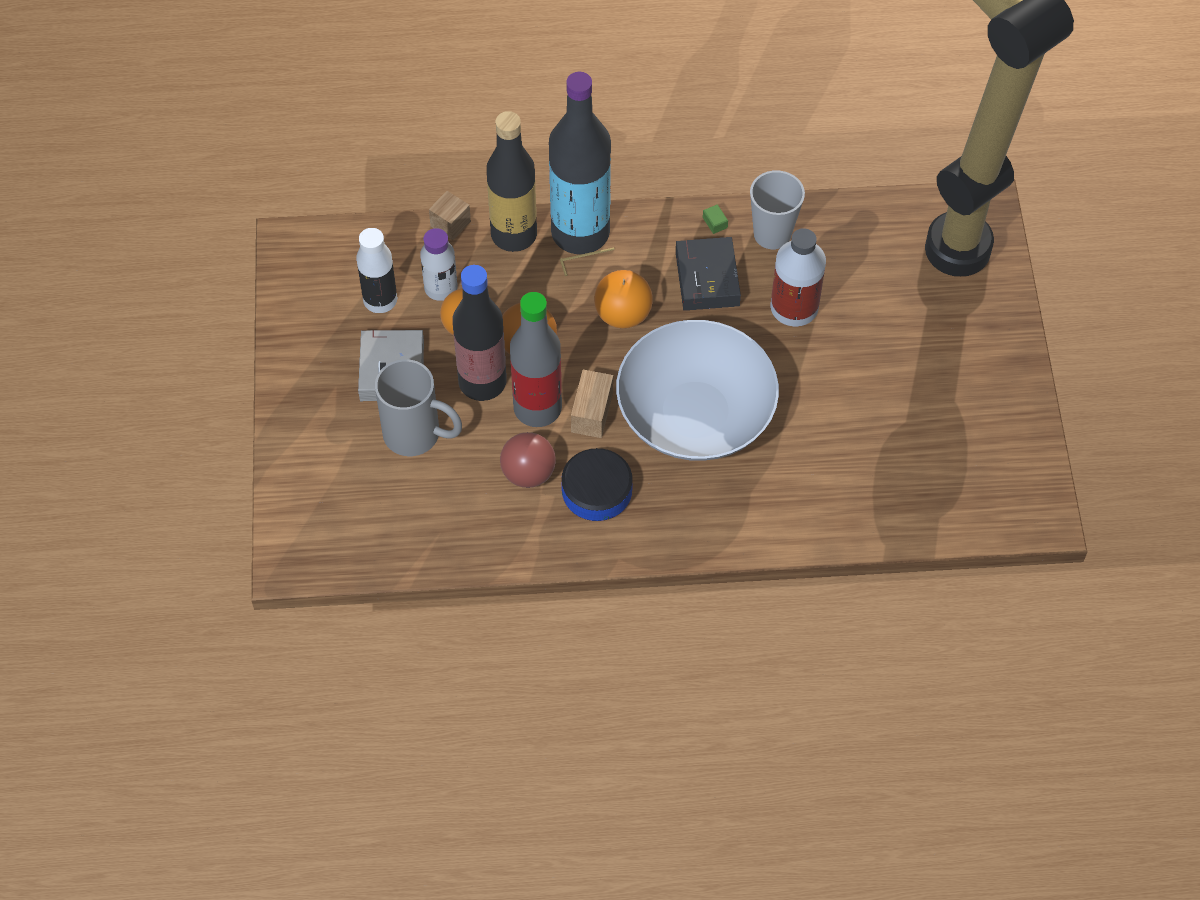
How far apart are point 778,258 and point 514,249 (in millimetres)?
353

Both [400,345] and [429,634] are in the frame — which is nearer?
[400,345]

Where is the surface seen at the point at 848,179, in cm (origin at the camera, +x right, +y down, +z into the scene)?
(42.3, -46.1, 382.8)

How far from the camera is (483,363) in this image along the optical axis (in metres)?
2.701

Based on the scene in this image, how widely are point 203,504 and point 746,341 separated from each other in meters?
1.120

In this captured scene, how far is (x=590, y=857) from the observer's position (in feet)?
10.599

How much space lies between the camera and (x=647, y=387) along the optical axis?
277.2 cm

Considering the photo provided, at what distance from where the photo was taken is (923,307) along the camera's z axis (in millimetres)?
2846

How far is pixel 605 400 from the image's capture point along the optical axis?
2.729 metres

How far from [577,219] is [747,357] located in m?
0.278

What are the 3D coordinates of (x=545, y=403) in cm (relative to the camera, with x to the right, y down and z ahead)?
(-6.6, -5.6, 271.3)

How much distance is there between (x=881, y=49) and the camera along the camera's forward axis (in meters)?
3.969

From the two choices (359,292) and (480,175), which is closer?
(359,292)

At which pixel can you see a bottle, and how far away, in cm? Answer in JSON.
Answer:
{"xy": [535, 365], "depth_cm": 263.6}

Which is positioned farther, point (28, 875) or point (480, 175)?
point (480, 175)

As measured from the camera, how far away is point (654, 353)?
109.30 inches

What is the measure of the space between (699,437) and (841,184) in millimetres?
1197

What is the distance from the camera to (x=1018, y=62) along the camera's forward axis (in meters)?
2.477
